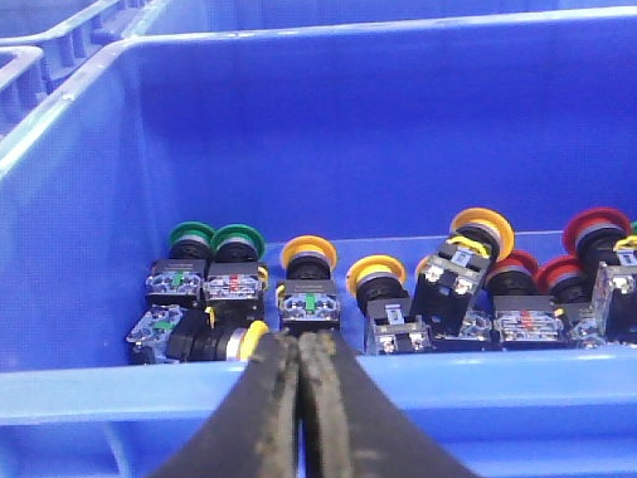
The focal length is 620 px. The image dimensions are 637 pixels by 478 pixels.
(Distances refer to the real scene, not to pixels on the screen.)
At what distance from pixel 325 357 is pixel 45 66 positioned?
36.6 centimetres

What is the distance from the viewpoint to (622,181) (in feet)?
1.503

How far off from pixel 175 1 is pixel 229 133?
185 mm

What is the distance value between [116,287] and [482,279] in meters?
0.204

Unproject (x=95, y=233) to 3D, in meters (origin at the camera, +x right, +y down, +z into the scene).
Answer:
(-0.116, -0.003, 0.318)

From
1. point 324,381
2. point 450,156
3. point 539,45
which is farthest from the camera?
point 450,156

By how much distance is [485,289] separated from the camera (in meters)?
0.398

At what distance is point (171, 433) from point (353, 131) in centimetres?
32.5

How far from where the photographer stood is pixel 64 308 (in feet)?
0.909

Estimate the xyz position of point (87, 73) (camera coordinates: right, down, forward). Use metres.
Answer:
(-0.128, -0.092, 0.339)

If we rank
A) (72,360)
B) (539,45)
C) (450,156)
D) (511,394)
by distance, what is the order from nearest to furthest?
(511,394) < (72,360) < (539,45) < (450,156)

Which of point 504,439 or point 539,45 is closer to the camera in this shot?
point 504,439

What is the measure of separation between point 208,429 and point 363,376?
3.0 centimetres

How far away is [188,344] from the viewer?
344mm

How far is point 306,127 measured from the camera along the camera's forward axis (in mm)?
436

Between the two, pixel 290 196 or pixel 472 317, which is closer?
pixel 472 317

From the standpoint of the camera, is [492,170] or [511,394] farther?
[492,170]

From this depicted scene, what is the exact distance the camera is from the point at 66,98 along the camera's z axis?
30.4cm

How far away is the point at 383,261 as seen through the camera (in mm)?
394

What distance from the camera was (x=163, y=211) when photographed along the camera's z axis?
43.3cm

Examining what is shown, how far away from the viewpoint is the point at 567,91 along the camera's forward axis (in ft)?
1.398

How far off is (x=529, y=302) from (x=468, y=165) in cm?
12.3

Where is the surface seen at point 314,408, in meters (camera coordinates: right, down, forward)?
(-0.001, 0.028, 0.103)
